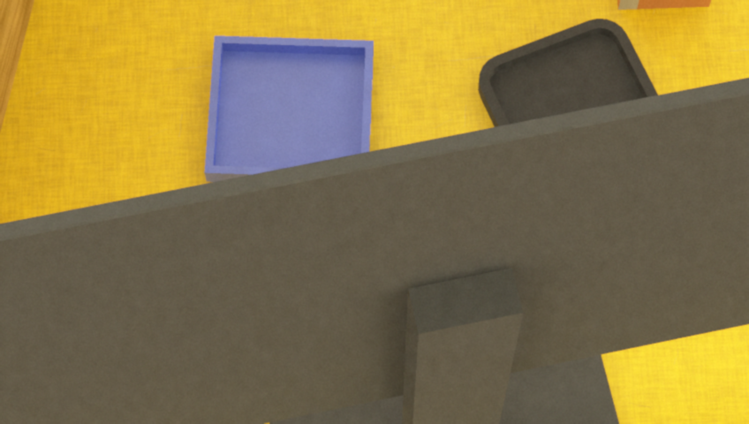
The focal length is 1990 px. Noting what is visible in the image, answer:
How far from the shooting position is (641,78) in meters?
1.365

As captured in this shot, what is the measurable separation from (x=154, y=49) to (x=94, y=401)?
0.364 metres

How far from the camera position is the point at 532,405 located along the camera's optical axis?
128.3cm

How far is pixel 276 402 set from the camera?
1172mm

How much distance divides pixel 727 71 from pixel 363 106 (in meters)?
0.255

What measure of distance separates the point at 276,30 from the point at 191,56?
2.46 inches

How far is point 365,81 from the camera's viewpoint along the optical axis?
1.361 meters

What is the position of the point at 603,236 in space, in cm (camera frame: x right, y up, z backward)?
(11.7, -1.2, -102.0)

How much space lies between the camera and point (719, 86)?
0.884 metres

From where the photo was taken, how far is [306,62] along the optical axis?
138.0 cm

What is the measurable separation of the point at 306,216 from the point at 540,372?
0.420 m

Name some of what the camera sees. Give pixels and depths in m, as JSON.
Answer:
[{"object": "tray", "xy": [286, 103], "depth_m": 1.369}]

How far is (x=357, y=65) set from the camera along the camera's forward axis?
4.526 feet

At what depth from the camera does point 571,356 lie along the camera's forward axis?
3.984 ft

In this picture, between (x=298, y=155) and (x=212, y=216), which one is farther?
(x=298, y=155)

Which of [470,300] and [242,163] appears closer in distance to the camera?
[470,300]

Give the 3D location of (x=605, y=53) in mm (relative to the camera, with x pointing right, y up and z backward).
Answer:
(160, 110, -1383)

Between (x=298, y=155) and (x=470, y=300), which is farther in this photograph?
(x=298, y=155)
